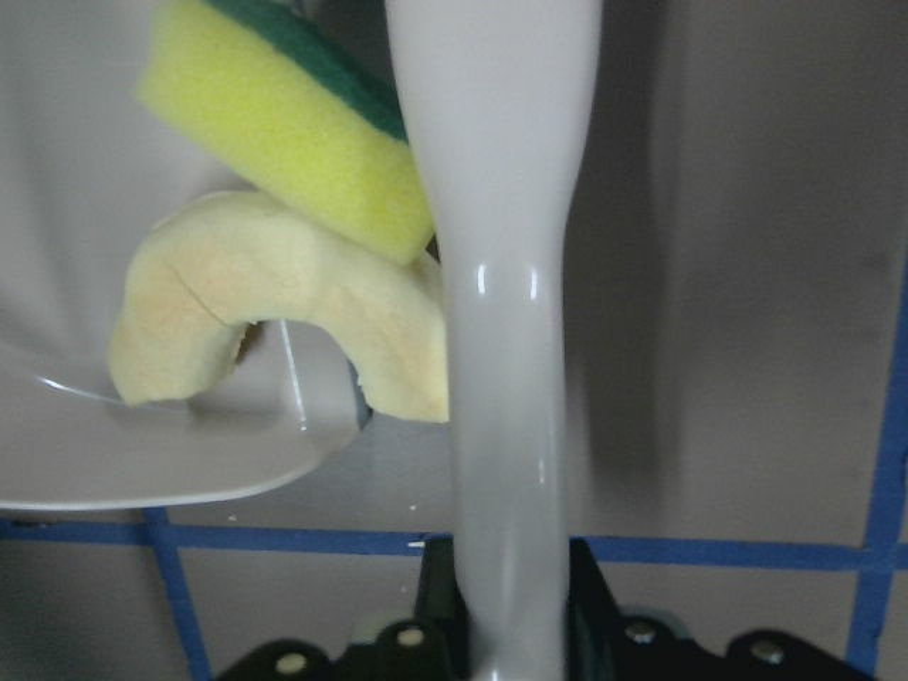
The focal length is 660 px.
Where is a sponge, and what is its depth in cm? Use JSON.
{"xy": [244, 77], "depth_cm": 14.5}
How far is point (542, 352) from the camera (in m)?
0.119
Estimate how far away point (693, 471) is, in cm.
19.7
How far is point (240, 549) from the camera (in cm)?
23.7
